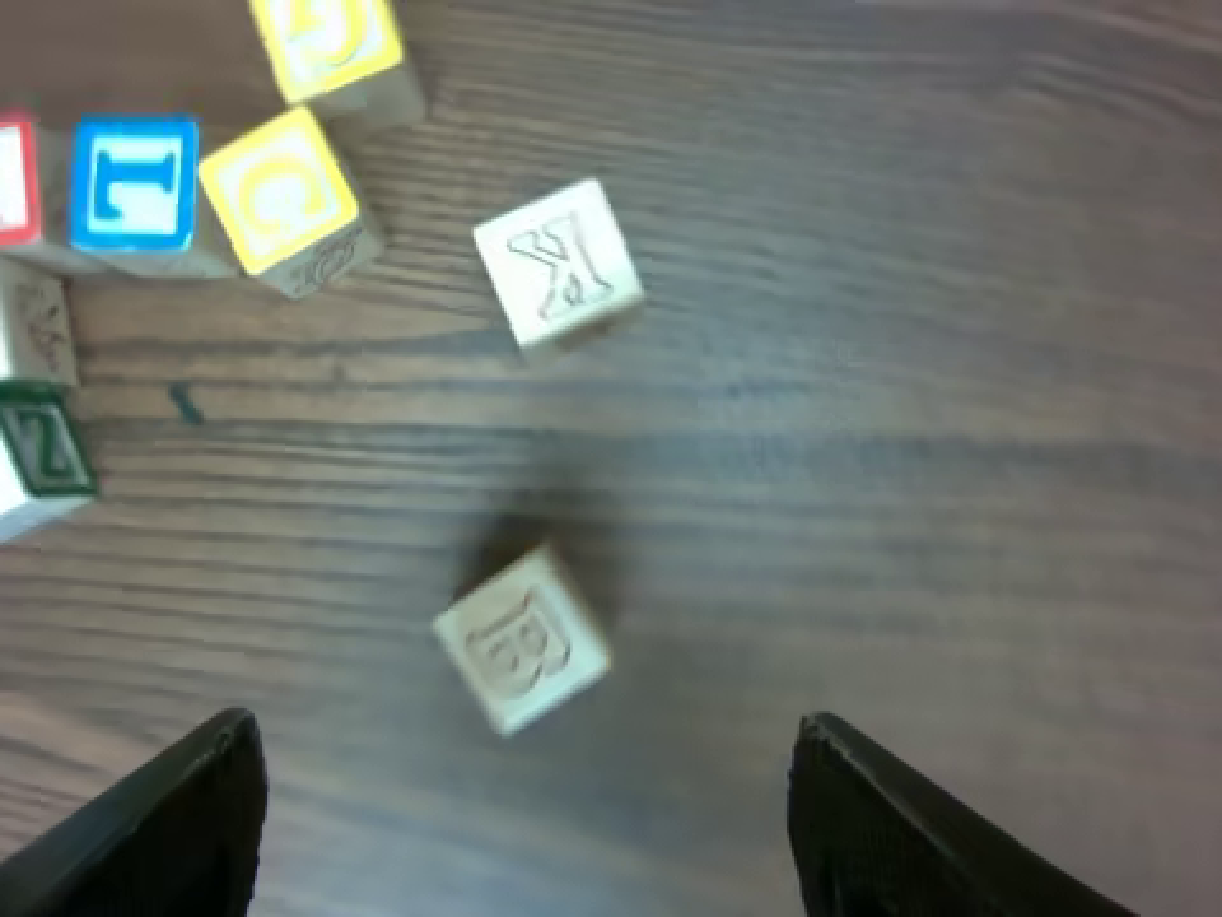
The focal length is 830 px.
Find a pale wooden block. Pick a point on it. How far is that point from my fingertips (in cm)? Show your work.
Where the fingertips would meet: pixel (520, 758), depth ≈ 9.5 cm
Pale wooden block: pixel (520, 635), depth ≈ 18.1 cm
Ahead = object depth − fingertip depth = 18.1 − 9.5 = 8.6 cm
Right of the fingertips ≈ 0.0 cm
Down from the fingertips ≈ 0.5 cm
Distance = √(ahead² + right² + down²) = √(8.6² + 0.0² + 0.5²) = 8.6 cm
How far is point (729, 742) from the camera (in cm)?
20.7
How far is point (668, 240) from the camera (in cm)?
21.0
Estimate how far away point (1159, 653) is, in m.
0.199
